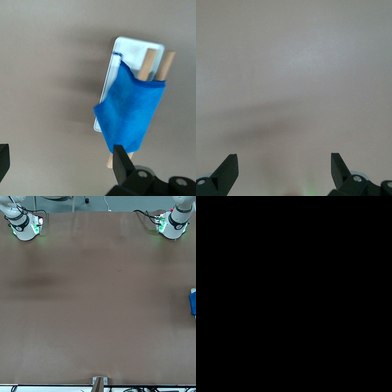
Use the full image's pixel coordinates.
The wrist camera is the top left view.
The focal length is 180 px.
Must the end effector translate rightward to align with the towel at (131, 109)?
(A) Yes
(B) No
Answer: (A)
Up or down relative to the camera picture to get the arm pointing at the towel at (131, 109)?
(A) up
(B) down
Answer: (A)
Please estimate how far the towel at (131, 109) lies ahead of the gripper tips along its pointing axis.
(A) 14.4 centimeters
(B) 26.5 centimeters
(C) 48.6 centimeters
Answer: (A)
